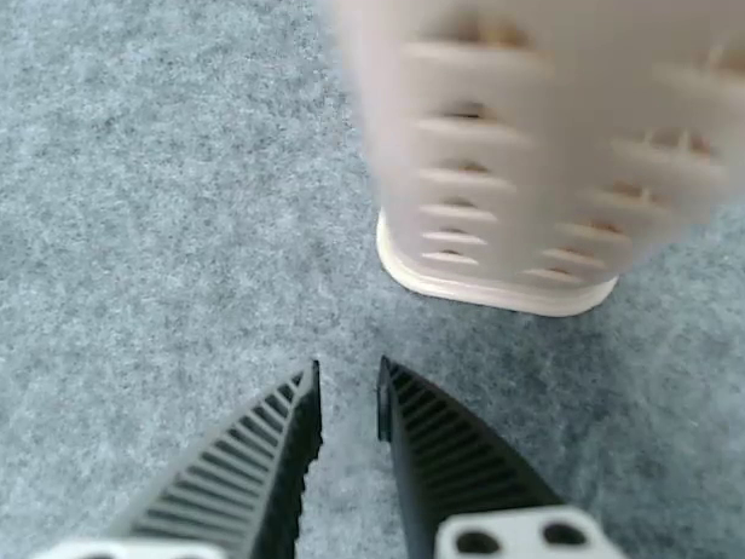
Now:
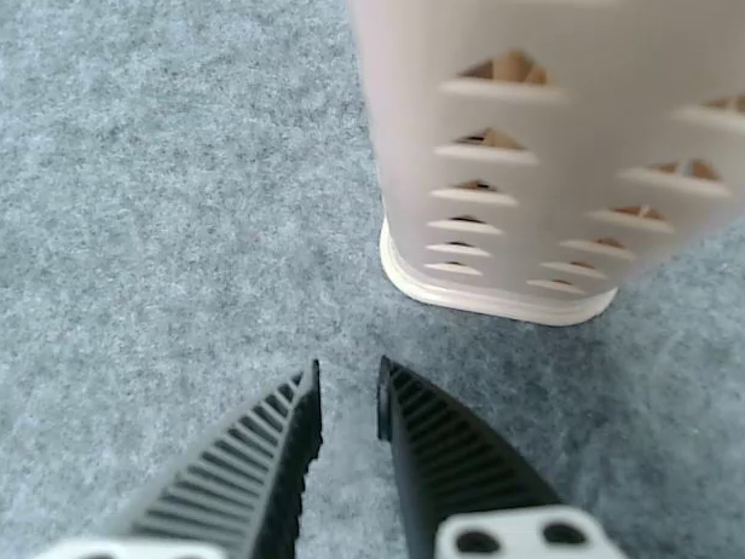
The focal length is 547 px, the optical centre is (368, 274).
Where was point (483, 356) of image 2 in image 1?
[481, 349]
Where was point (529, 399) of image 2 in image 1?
[527, 392]
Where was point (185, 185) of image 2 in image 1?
[181, 176]
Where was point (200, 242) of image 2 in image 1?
[196, 234]
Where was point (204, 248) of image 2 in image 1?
[201, 240]
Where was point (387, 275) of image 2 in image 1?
[385, 267]
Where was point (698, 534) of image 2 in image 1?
[697, 526]
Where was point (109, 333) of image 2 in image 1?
[105, 326]
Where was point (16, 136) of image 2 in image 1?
[10, 126]
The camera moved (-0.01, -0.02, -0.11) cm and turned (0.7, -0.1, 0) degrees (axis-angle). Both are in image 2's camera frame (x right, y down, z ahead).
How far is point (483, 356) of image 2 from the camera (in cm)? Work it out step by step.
Same point in image 1: (481, 349)
Lens distortion: small
With the camera's turn undone = (481, 349) rotated by (-0.7, 0.1, 0) degrees = (482, 356)
Parallax in x = 482 - 483 = -1 px, too small to triangulate
Depth: about 14.8 cm
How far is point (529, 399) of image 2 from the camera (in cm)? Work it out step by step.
Same point in image 1: (527, 392)
Lens distortion: small
With the camera's turn undone = (527, 392) rotated by (-0.7, 0.1, 0) degrees = (528, 399)
Parallax in x = 528 - 529 = -1 px, too small to triangulate
Depth: about 14.6 cm
